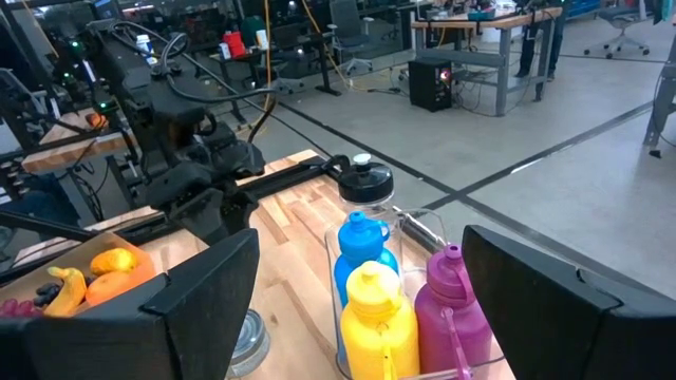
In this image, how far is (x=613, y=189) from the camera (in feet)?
6.919

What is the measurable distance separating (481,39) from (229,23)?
8.359 ft

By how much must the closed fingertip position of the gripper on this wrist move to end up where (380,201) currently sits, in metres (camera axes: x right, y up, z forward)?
(0.041, 0.006, 0.291)

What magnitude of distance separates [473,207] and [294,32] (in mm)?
2785

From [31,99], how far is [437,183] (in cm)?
241.1

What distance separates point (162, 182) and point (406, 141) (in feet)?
9.687

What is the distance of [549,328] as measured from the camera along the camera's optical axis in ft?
0.232

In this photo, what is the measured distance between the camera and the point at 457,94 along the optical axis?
3.587 m

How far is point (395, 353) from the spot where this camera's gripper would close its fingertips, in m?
0.227

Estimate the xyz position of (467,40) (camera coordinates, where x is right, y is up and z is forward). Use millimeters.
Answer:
(1259, 1435, 3285)

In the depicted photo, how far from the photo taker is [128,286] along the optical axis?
0.566 meters

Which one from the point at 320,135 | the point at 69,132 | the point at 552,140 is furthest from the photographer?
the point at 320,135

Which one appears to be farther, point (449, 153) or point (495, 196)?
point (449, 153)

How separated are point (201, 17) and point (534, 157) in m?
3.425

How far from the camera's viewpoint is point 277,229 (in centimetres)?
71.3

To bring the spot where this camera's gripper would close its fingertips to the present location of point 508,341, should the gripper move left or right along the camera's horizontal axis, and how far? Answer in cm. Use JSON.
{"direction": "right", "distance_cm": 3.2}

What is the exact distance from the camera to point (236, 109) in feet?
12.305

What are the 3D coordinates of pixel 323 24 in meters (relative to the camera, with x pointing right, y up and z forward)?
(-0.140, 1.918, 3.982)

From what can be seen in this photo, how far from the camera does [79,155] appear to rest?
56.12 inches

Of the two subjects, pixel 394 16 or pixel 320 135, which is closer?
pixel 320 135

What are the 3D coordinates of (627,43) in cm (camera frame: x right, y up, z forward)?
(371.4, 186.5, 434.6)

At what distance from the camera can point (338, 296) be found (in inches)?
15.99

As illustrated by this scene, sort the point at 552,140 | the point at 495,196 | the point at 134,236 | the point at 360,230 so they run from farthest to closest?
the point at 552,140 → the point at 495,196 → the point at 134,236 → the point at 360,230

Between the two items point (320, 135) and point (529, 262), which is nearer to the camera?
point (529, 262)

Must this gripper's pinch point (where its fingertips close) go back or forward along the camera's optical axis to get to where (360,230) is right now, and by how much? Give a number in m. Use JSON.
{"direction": "forward", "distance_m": 0.248}

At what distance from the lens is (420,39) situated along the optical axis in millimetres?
3547

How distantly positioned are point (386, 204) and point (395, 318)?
14.2 centimetres
